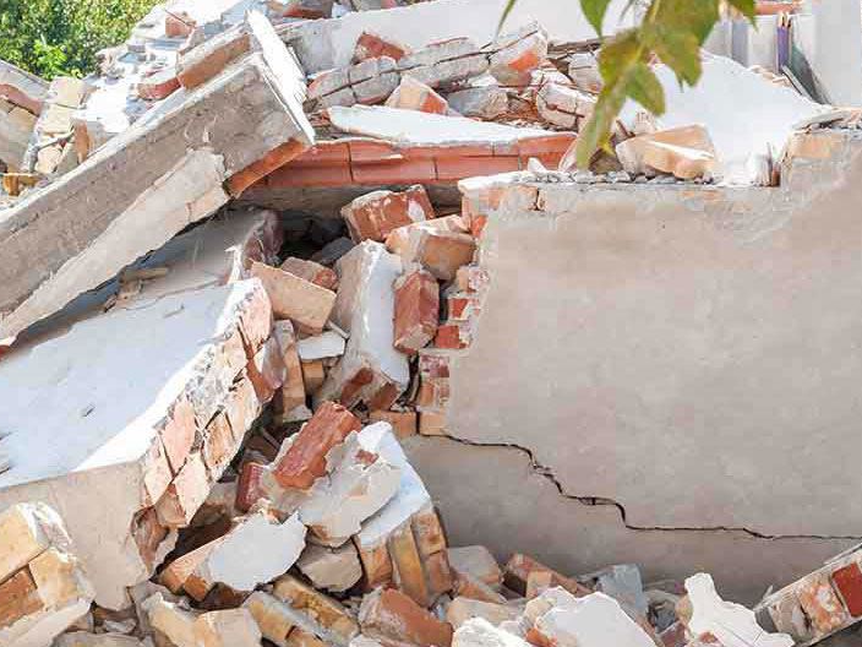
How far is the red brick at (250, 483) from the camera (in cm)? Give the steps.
Edges: (252, 461), (248, 512)
True span: about 17.4 cm
Span in pixels = sqrt((252 - 248)^2 + (512 - 461)^2) = 51 px
Focal length: about 1710 px
Distance from the camera = focal length * true span / span in pixels = 1710 * 17.4 / 51 = 583.4 cm
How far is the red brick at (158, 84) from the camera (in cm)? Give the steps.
Edges: (136, 92), (179, 78)
True span: about 22.8 cm
Span in pixels = sqrt((179 - 136)^2 + (92 - 78)^2) = 45 px
Distance from the camera = focal length * true span / span in pixels = 1710 * 22.8 / 45 = 866.4 cm
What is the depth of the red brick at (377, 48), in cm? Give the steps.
Edges: (355, 44), (408, 52)
True span: about 28.3 cm
Span in pixels = sqrt((408 - 355)^2 + (52 - 44)^2) = 54 px
Distance from the camera = focal length * true span / span in pixels = 1710 * 28.3 / 54 = 896.2 cm
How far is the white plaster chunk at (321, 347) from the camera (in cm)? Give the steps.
Edges: (297, 347), (345, 343)
True span: about 18.3 cm
Span in pixels = sqrt((345 - 297)^2 + (347 - 343)^2) = 48 px
Distance from the camera = focal length * true span / span in pixels = 1710 * 18.3 / 48 = 651.9 cm
